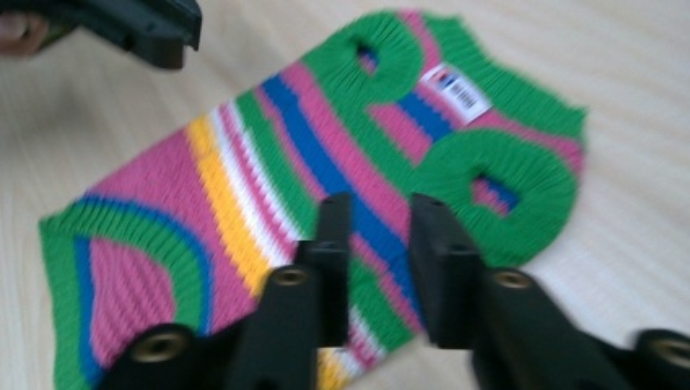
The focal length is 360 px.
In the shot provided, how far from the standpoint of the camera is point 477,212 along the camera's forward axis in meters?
0.162

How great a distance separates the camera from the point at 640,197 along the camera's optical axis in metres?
0.153

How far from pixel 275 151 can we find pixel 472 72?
117 mm

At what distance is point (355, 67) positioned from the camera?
0.208m

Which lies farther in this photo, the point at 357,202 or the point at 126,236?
the point at 126,236

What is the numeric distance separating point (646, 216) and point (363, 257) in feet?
0.400

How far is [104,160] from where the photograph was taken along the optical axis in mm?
235

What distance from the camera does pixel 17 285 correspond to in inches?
8.12

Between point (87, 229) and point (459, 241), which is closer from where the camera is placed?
point (459, 241)

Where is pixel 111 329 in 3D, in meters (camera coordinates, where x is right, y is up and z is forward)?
(-0.117, -0.068, 0.177)

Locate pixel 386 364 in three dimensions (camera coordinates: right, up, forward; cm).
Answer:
(1.8, -7.1, 14.7)

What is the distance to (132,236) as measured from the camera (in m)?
0.195

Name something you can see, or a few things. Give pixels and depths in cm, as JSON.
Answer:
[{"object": "sweater", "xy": [285, 163], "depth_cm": 19.3}]

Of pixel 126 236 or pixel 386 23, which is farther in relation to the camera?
pixel 386 23

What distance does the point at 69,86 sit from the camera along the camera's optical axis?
28.0 cm

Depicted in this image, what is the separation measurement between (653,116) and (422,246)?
0.158m

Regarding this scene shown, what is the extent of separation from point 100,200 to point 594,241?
10.19 inches

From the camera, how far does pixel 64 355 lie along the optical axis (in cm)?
17.9
